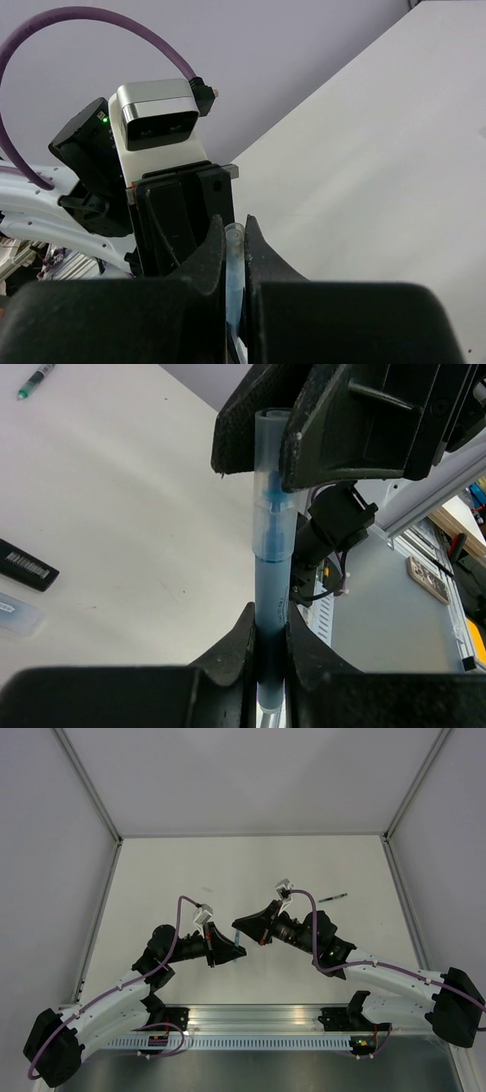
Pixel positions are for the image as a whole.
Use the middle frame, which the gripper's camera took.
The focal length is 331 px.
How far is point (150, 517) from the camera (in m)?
0.412
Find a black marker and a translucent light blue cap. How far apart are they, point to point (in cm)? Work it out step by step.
Black marker: at (25, 564), depth ≈ 28.2 cm
Translucent light blue cap: at (268, 456), depth ≈ 7.9 cm
Offset across the image ≈ 21.5 cm
Depth offset = 28.2 − 7.9 = 20.3 cm
Total distance = √(offset across the image² + depth offset²) = √(21.5² + 20.3²) = 29.6 cm
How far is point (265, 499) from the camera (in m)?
0.088
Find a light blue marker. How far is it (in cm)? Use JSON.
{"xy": [271, 591], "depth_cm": 10.5}
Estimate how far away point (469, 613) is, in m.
3.434
